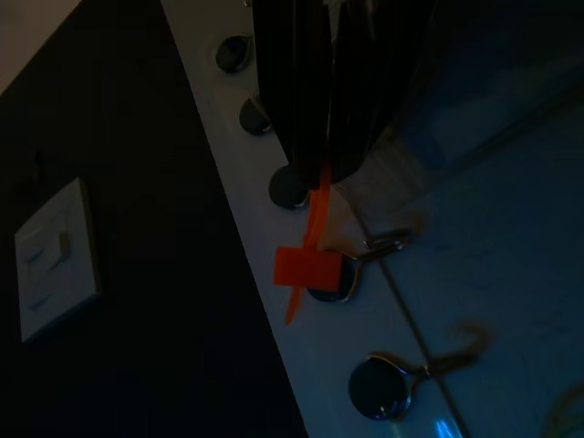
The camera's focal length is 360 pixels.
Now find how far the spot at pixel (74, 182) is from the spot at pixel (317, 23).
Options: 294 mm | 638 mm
294 mm
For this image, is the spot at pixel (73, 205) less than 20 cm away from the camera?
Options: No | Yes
No
